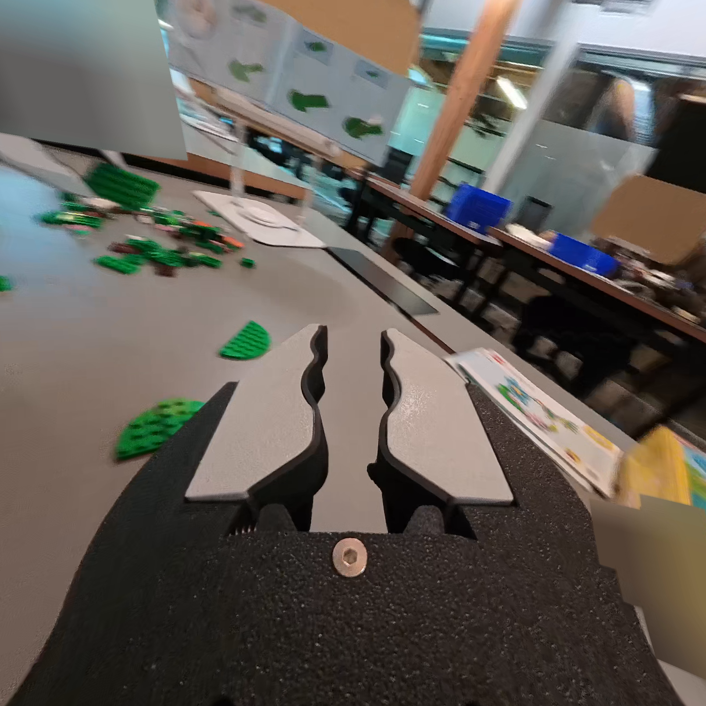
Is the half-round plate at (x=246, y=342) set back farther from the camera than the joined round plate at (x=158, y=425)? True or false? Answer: True
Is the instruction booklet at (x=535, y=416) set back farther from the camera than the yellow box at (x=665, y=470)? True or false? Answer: True
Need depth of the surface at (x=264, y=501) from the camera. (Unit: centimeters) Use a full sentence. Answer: The z-distance from the camera to the surface at (x=264, y=501) is 6.3 cm.
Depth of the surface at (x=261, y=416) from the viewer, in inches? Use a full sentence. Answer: From the lens, the surface at (x=261, y=416) is about 3.2 in away.
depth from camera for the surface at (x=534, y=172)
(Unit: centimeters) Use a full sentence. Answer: Looking through the camera, the surface at (x=534, y=172) is about 325.5 cm away.
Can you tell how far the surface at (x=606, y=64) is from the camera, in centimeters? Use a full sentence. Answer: The distance from the camera to the surface at (x=606, y=64) is 275.6 cm.
